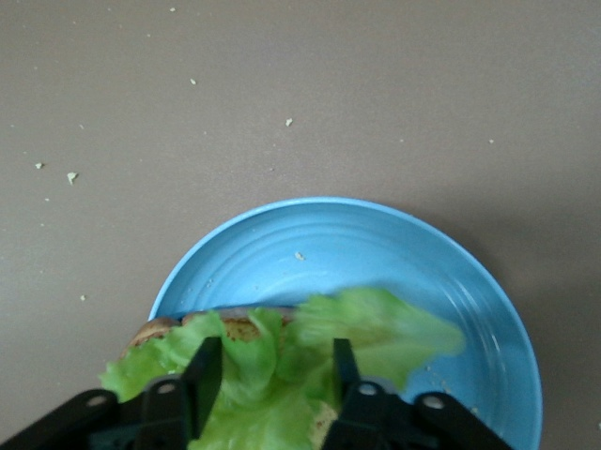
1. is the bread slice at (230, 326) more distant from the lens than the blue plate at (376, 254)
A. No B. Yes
A
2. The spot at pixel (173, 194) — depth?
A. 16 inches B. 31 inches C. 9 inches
C
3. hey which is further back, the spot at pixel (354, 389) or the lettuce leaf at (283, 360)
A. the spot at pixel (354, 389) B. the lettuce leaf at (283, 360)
B
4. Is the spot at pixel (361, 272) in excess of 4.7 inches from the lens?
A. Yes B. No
A
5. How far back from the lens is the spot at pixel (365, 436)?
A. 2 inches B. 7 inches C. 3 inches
C
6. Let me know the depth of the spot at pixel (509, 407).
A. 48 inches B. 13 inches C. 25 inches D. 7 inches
D
